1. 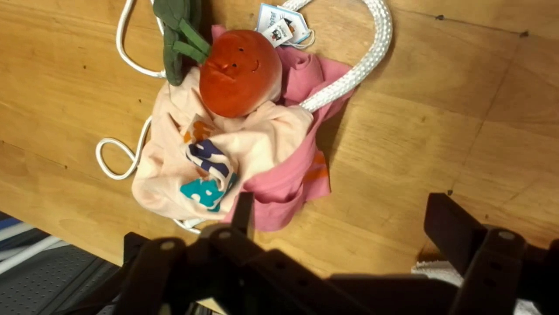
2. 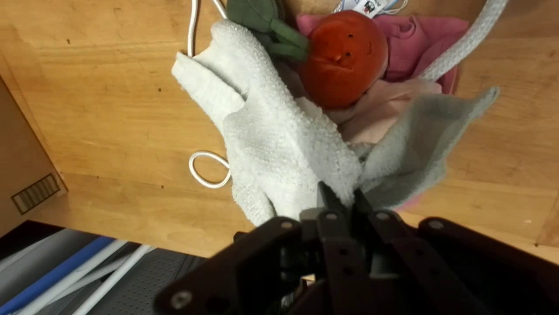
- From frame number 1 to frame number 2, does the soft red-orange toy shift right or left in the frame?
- Right
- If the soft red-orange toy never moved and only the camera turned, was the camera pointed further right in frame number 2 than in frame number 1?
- No
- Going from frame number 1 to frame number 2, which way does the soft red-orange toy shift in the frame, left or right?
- Right
